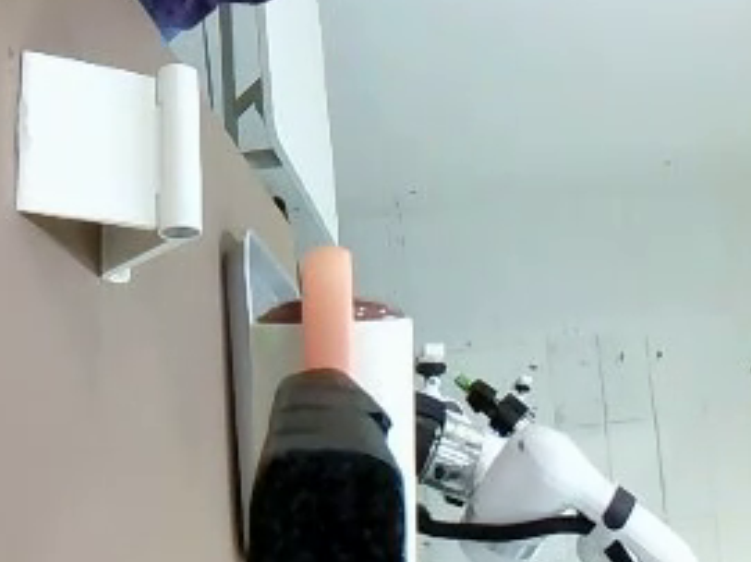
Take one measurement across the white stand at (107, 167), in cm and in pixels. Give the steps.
Actual size ≈ 10.9 cm
Edge pixels: (18, 167), (200, 167)
Apparent size = 200 - 18 = 182 px
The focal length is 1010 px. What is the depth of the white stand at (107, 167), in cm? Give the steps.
Depth = focal length × actual size / apparent size = 1010 × 10.9 / 182 = 60.5 cm
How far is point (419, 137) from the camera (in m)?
3.925
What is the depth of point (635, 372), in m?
3.917
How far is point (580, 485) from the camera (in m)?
0.995
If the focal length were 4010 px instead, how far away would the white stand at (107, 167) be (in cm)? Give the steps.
Depth = focal length × actual size / apparent size = 4010 × 10.9 / 182 = 240.2 cm
